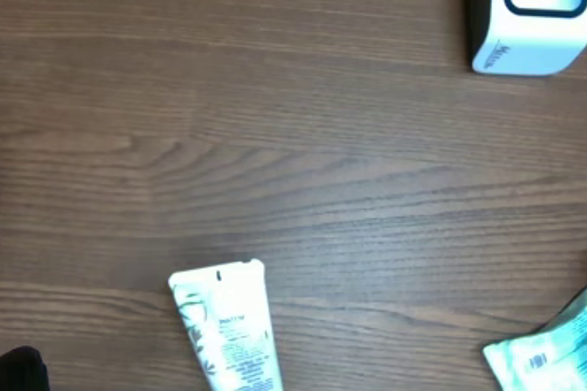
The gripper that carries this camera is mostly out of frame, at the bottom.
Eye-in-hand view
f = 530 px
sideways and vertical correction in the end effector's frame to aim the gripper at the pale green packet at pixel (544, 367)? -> 17.8 cm to the right / 22.8 cm down
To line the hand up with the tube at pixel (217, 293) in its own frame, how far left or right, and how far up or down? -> 7.1 cm to the left / 16.3 cm down
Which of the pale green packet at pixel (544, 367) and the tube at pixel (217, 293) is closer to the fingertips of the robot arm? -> the tube
